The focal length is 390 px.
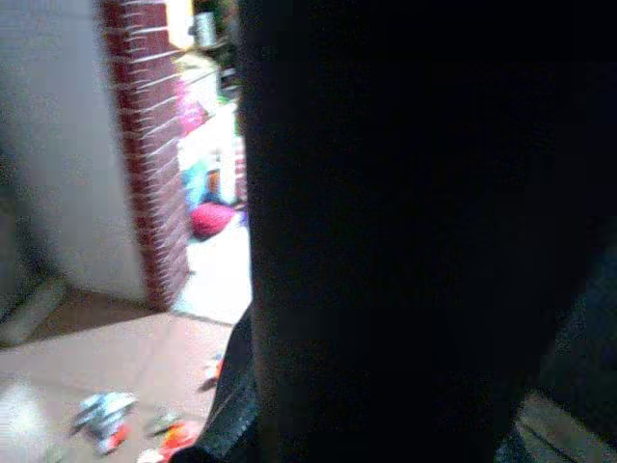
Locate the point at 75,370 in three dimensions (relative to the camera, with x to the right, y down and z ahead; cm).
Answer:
(-53.6, 34.0, 90.3)

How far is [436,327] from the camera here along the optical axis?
61 mm

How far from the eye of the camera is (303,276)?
0.201 feet

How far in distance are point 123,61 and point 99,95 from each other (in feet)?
0.331

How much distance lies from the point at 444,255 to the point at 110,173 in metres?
0.951

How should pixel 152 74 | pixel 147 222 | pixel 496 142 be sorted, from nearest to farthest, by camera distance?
pixel 496 142 → pixel 152 74 → pixel 147 222

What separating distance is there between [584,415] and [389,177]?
3.717ft

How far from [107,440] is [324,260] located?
929 millimetres

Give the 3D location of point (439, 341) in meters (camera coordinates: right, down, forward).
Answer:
(0.021, 0.019, 0.062)

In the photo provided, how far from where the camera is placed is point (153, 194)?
0.893 metres

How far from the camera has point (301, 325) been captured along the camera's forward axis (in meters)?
0.065

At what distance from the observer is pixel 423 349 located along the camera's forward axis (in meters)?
0.063

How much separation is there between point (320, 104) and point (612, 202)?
0.044 m

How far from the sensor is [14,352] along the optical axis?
3.042 feet

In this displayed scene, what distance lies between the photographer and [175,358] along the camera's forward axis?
3.135 feet

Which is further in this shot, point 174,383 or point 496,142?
point 174,383

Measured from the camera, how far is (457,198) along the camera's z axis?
0.179 feet

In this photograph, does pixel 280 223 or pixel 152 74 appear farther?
pixel 152 74

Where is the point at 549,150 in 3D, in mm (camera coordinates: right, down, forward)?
(32, -10, 52)

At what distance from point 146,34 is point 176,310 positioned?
0.693m

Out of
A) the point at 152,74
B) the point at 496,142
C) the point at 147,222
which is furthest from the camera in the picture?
the point at 147,222

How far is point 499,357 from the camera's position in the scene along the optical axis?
0.063 meters
